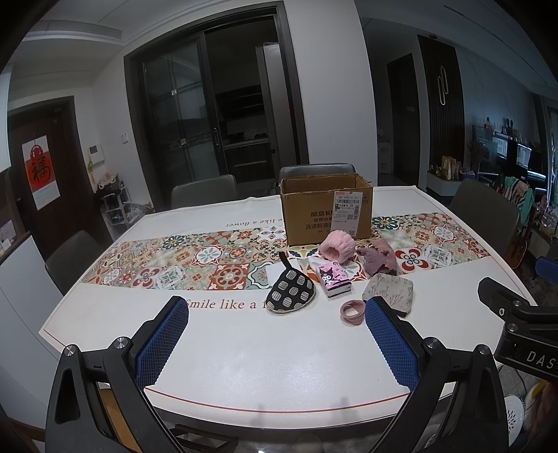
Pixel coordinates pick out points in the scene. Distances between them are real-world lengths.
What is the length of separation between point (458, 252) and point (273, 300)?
0.51 metres

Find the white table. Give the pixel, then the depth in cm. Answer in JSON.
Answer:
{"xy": [243, 344], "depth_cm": 33.7}

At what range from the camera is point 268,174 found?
3.58 meters

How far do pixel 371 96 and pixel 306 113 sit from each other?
1.831ft

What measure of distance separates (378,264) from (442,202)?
2485 mm

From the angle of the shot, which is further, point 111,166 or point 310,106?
point 111,166

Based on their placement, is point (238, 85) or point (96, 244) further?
point (238, 85)

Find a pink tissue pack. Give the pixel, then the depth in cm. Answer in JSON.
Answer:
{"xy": [332, 280], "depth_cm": 40.6}

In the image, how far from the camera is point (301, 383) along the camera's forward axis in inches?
10.31

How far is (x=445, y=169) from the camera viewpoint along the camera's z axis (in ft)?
6.25

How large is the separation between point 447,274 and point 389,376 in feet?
0.98

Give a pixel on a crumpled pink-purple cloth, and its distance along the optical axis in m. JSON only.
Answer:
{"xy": [378, 260], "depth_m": 0.446}

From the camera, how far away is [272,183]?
3.41 meters

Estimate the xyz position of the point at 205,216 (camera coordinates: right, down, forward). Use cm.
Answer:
(-29.7, -8.4, 86.0)

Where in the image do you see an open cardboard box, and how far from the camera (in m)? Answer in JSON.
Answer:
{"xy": [326, 212], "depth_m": 0.521}

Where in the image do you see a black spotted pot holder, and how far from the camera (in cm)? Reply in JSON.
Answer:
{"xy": [291, 292], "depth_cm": 38.4}

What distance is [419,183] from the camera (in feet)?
8.34

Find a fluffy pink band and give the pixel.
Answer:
(336, 245)

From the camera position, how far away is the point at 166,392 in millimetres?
252

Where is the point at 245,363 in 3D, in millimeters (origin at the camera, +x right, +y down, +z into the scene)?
(-50, 206, 304)

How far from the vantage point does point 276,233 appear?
0.66 m

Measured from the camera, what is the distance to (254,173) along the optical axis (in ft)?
11.83

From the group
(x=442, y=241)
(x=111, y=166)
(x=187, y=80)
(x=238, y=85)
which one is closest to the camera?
(x=442, y=241)
